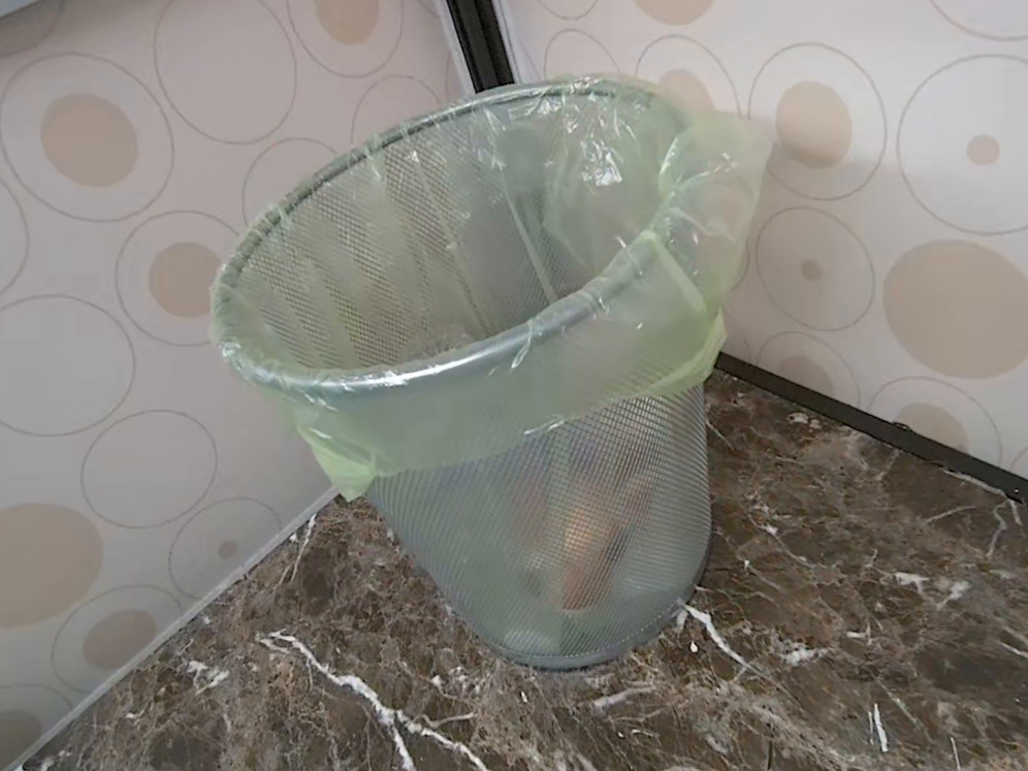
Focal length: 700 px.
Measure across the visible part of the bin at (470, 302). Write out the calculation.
Actual span ≈ 25.0 cm
Opposite edges: (213, 316), (700, 391)
Apparent span = √((700 - 213)² + (391 - 316)²) = 493 px
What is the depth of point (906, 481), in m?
0.52
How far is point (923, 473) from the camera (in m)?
0.52
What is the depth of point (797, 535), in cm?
50.8
